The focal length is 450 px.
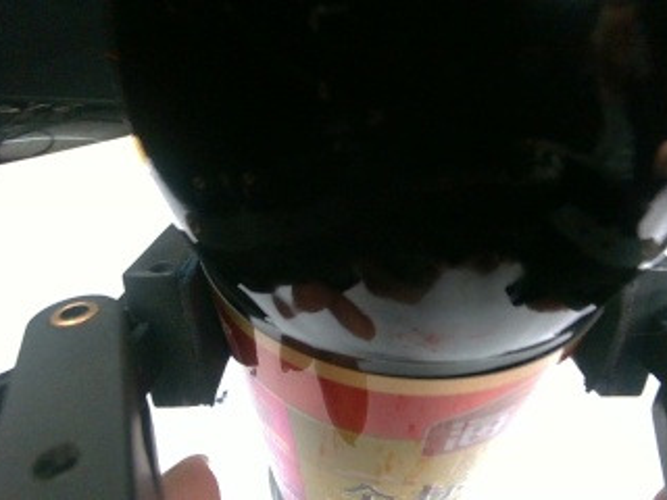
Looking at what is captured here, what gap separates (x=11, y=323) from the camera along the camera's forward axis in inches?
9.48

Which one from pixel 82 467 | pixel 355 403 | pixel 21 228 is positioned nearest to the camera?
pixel 82 467

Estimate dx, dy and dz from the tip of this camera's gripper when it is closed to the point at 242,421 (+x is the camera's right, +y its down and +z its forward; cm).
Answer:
(-6.1, 10.0, 14.6)

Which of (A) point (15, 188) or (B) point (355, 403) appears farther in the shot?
(A) point (15, 188)

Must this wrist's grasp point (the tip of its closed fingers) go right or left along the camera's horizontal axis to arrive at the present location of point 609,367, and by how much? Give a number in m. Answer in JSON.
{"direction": "right", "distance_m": 0.040}

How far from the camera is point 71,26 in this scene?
143.4cm

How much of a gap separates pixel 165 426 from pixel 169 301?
18.0cm

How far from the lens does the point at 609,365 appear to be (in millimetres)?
82

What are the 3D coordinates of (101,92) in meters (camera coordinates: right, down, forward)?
(-0.751, -0.511, 1.513)

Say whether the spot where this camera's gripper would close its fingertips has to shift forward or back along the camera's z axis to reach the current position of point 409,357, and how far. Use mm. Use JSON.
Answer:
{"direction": "back", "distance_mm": 42}

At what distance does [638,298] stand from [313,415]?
0.061m

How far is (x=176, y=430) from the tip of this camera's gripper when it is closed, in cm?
18.0

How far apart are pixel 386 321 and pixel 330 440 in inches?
1.40

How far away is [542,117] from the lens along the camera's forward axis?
41 mm

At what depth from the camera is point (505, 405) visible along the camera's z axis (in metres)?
0.077

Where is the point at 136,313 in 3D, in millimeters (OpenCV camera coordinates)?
(-34, 11, 80)

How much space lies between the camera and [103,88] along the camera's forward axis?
4.947 feet

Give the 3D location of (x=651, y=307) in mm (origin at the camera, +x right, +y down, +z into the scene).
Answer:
(57, 10, 76)

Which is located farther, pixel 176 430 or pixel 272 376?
pixel 176 430

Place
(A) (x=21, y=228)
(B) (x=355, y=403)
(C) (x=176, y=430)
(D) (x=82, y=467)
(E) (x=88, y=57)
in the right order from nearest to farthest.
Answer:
(D) (x=82, y=467) < (B) (x=355, y=403) < (C) (x=176, y=430) < (A) (x=21, y=228) < (E) (x=88, y=57)

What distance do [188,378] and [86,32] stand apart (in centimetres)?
168.7

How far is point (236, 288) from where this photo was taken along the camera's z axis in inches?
2.67

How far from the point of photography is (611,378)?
0.083 metres

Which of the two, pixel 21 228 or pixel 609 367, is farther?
pixel 21 228

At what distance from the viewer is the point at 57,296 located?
0.883 ft

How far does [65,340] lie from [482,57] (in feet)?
0.224
